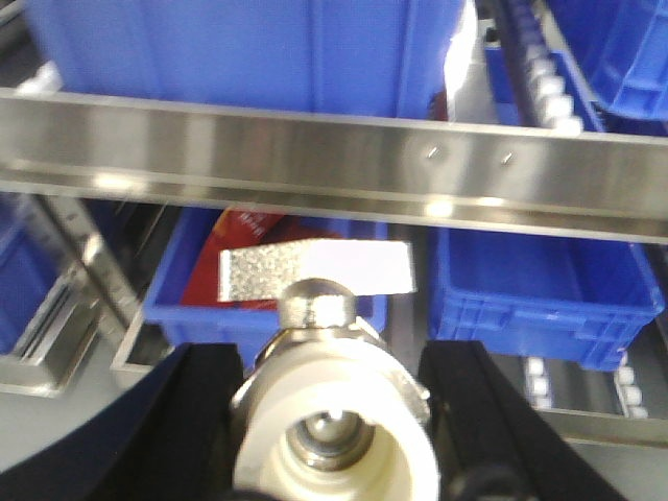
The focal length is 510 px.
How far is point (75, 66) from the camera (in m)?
0.429
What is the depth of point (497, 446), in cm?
7.8
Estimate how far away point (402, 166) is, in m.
0.430
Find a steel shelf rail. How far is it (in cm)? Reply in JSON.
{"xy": [334, 158], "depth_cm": 43.1}
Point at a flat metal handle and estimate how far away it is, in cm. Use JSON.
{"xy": [316, 268], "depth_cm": 11.7}
